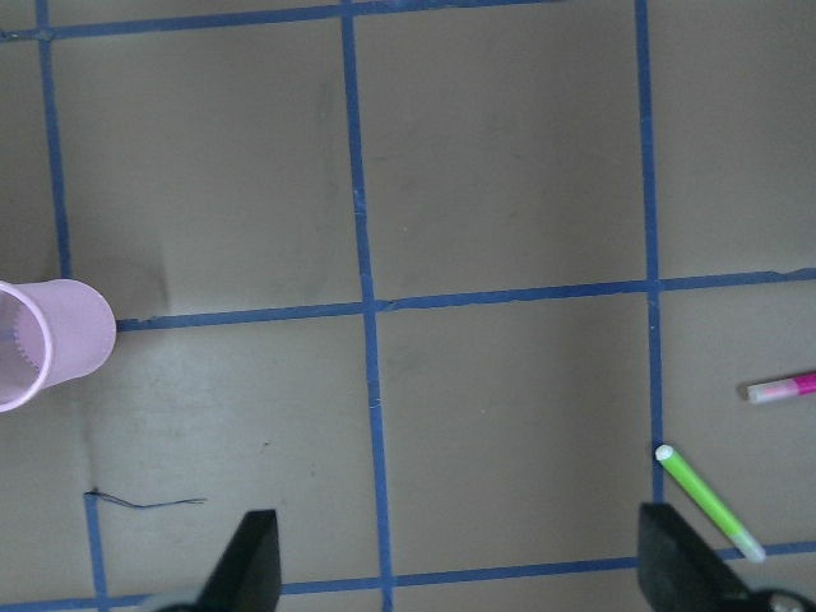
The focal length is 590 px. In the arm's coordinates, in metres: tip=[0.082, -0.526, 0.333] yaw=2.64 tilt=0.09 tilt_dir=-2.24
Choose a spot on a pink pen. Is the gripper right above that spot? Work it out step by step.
Pink pen: pixel (766, 394)
Spot straight below the gripper: (420, 366)
Error right in the picture ≈ 0.291 m
Error up in the picture ≈ -0.031 m
Picture right, in the arm's axes = (cos(yaw), sin(yaw)) = (cos(2.64), sin(2.64)) = (-0.877, 0.481)
Picture up, in the arm's axes = (-sin(yaw), cos(yaw)) = (-0.481, -0.877)
Move = error right × picture right + error up × picture up = 0.291 × (-0.877, 0.481) + (-0.031) × (-0.481, -0.877) = (-0.240, 0.167) m
Target = tip + move = (0.082, -0.526) + (-0.240, 0.167) = (-0.158, -0.359) m
Length of the move = √((-0.240)² + 0.167²) = 0.292 m
Lined up (within 0.02 m)? 0.292 ≥ 0.02, so no
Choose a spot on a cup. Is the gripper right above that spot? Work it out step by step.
Cup: pixel (58, 324)
Spot straight below the gripper: (420, 366)
Error right in the picture ≈ -0.251 m
Error up in the picture ≈ 0.045 m
Picture right, in the arm's axes = (cos(yaw), sin(yaw)) = (cos(2.64), sin(2.64)) = (-0.877, 0.481)
Picture up, in the arm's axes = (-sin(yaw), cos(yaw)) = (-0.481, -0.877)
Move = error right × picture right + error up × picture up = -0.251 × (-0.877, 0.481) + 0.045 × (-0.481, -0.877) = (0.198, -0.160) m
Target = tip + move = (0.082, -0.526) + (0.198, -0.160) = (0.280, -0.686) m
Length of the move = √(0.198² + (-0.160)²) = 0.255 m
Lined up (within 0.02 m)? 0.255 ≥ 0.02, so no
